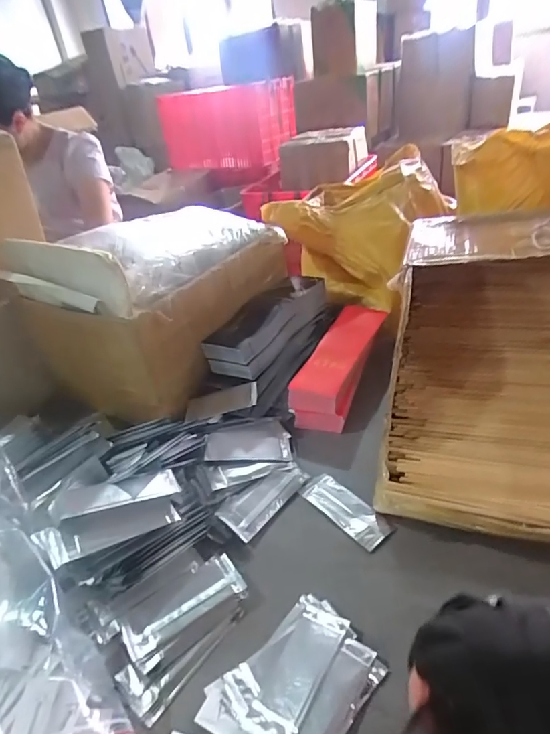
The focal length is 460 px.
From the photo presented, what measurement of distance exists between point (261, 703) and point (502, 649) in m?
0.215

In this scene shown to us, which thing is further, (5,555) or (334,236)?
(334,236)

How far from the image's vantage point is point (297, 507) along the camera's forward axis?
0.581 m

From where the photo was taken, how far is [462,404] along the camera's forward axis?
0.626m

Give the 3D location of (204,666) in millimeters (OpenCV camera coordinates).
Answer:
(-68, 289, 447)

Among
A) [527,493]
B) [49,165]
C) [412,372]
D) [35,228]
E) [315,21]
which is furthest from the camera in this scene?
[315,21]

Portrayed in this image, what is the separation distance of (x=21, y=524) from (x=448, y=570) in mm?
490

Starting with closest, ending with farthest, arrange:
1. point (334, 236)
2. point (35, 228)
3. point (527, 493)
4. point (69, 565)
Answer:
point (69, 565) → point (527, 493) → point (35, 228) → point (334, 236)

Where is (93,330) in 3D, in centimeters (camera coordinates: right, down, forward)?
(-26.4, -5.3, 67.2)

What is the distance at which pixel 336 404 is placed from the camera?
67.5cm

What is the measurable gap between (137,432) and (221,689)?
1.134 ft

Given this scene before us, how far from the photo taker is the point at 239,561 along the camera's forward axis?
528 millimetres

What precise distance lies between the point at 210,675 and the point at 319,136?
74.01 inches

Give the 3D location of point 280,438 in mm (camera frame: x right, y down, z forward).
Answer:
(7, 104, 672)

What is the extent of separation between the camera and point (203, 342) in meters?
0.739

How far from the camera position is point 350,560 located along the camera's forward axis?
51.6 centimetres

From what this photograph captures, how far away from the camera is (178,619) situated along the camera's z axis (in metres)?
0.463

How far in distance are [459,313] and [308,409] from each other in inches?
11.20

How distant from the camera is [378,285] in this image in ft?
3.002

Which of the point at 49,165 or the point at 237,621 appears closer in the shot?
the point at 237,621

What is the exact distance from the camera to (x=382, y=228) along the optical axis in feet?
2.959

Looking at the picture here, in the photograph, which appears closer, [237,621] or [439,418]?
[237,621]

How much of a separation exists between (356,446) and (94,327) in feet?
1.354
